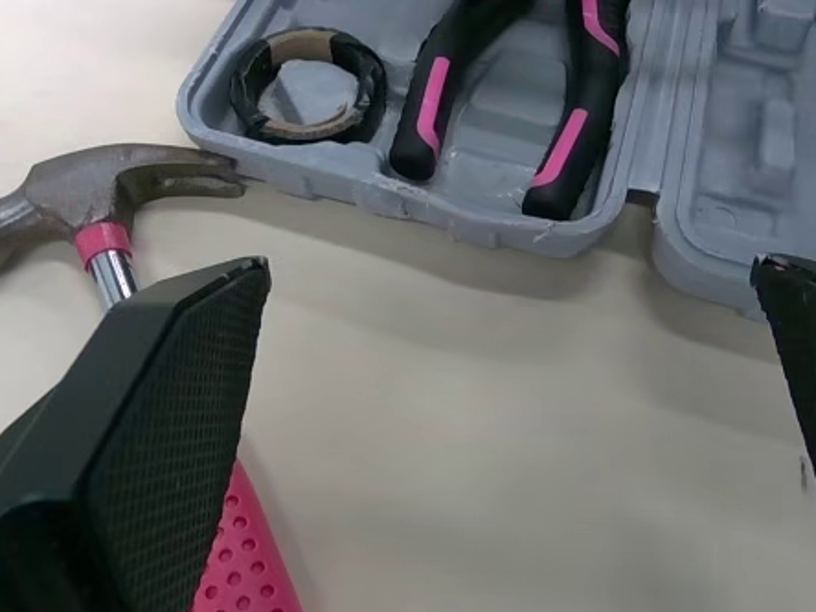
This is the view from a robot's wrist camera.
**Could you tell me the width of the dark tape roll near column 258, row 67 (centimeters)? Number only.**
4.3

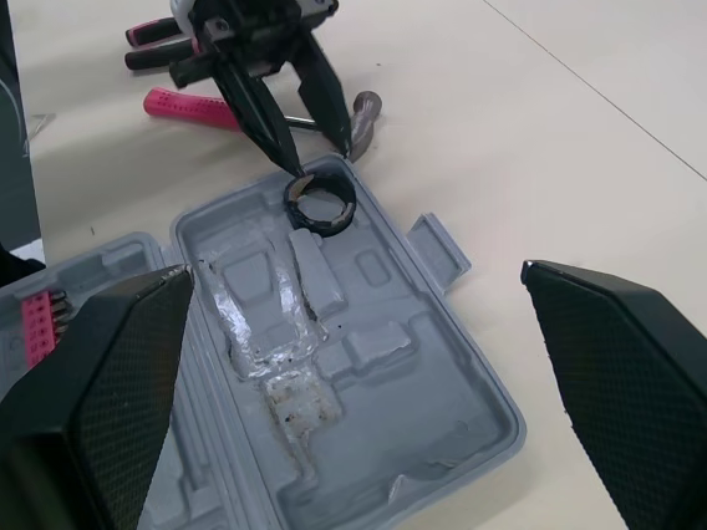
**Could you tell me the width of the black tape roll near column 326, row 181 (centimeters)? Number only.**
4.4

